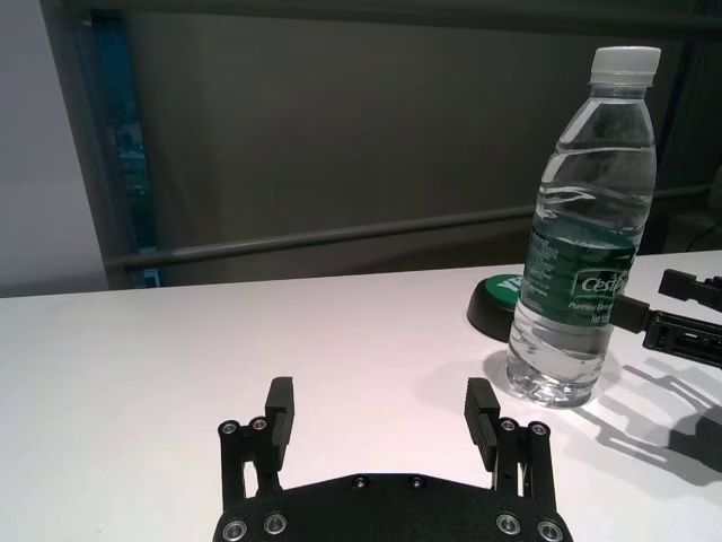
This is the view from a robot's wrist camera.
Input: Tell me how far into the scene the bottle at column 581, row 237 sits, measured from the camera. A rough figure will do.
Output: The bottle at column 581, row 237 sits about 27 cm away.
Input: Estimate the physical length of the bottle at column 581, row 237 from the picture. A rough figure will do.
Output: Maybe 23 cm.
